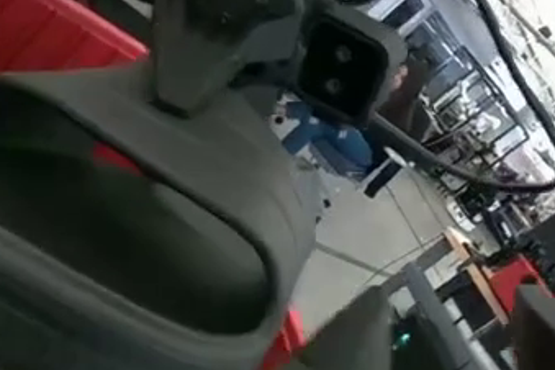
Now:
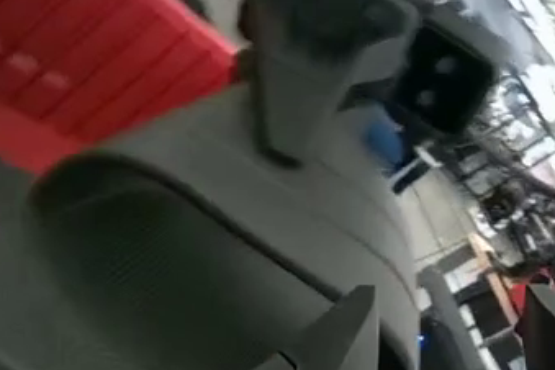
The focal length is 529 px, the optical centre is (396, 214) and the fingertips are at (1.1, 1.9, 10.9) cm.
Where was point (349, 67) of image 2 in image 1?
[240, 44]
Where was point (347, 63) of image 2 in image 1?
[239, 41]
